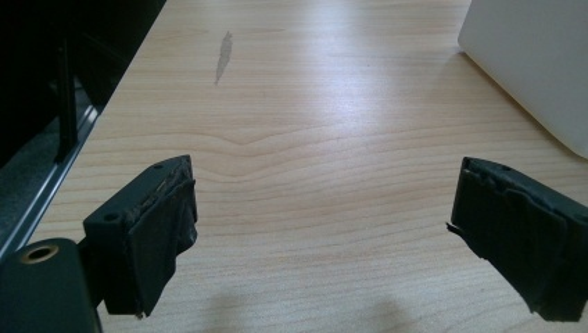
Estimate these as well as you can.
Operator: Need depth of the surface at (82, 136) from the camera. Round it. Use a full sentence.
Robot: Looking through the camera, the surface at (82, 136) is about 108 cm away.
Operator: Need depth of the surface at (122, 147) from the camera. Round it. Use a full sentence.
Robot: Looking through the camera, the surface at (122, 147) is about 17 cm away.
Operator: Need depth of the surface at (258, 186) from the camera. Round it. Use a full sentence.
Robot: Looking through the camera, the surface at (258, 186) is about 15 cm away.
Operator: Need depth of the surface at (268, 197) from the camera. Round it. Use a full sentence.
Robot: Looking through the camera, the surface at (268, 197) is about 15 cm away.
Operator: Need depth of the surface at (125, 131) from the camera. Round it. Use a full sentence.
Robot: Looking through the camera, the surface at (125, 131) is about 18 cm away.
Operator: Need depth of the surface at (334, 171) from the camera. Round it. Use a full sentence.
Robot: Looking through the camera, the surface at (334, 171) is about 16 cm away.
